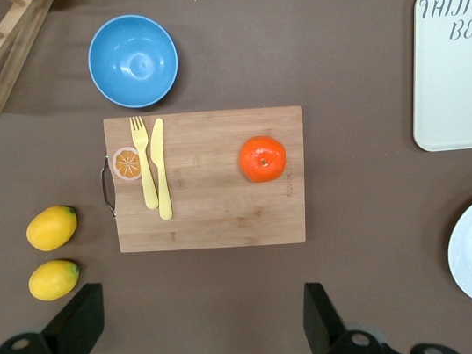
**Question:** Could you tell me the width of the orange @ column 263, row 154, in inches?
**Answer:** About 2.8in.

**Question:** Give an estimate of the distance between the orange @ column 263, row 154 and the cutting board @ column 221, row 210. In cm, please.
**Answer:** About 13.7cm.

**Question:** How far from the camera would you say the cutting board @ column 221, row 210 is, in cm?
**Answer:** About 59.3cm.

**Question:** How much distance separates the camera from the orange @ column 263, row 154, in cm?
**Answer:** About 51.9cm.

